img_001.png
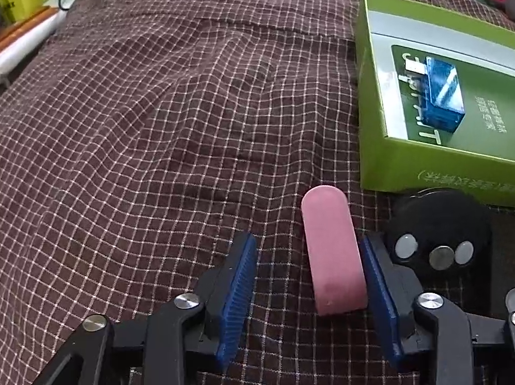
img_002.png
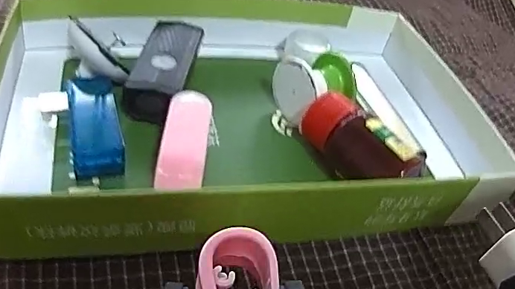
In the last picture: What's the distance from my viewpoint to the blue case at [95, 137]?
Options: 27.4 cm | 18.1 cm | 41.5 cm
18.1 cm
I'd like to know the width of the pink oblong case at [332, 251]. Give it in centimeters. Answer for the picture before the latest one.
1.7 cm
